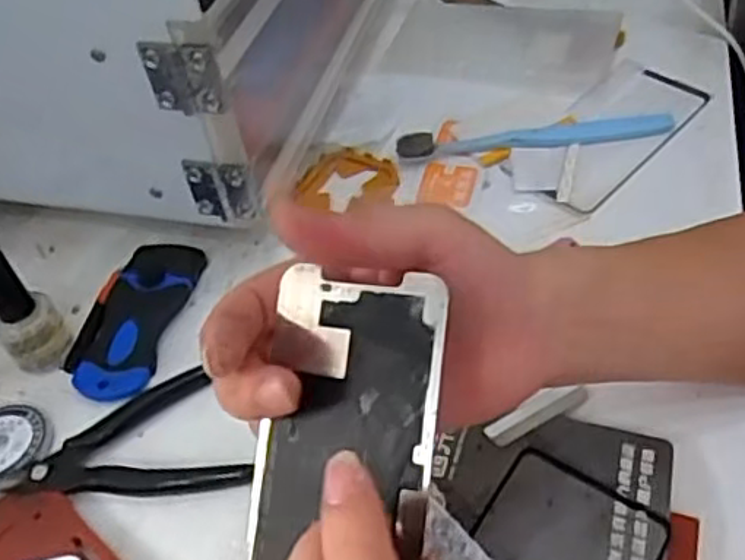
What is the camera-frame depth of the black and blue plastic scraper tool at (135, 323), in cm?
46.5
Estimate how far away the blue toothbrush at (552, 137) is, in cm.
54.4
